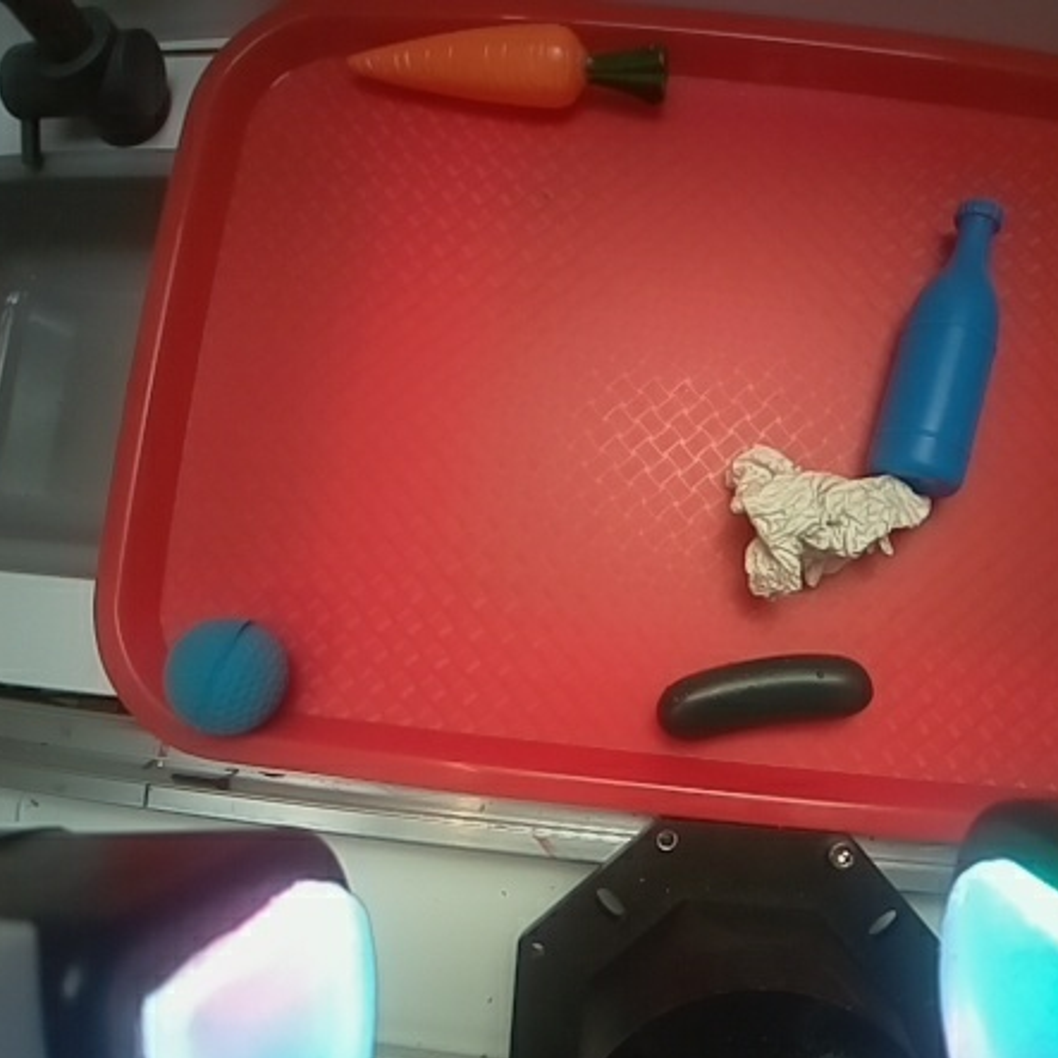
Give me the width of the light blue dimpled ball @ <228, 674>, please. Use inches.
around 1.6 in

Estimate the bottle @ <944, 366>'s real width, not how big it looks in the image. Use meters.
around 0.033 m

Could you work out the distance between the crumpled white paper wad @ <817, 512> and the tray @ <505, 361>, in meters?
around 0.131 m

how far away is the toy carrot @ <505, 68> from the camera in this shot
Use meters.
around 0.293 m

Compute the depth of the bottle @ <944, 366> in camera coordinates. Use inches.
around 10.4 in

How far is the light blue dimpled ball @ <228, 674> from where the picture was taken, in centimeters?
around 25.9 cm

